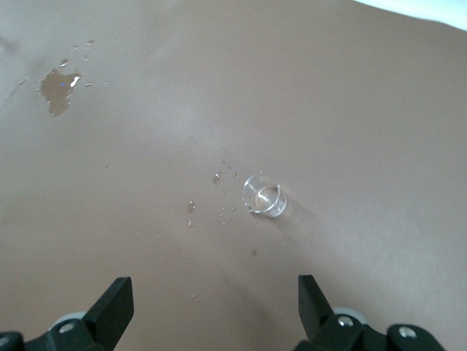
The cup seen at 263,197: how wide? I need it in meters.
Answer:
I'd estimate 0.068 m.
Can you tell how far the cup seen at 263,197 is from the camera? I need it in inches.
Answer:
Around 16.4 in.
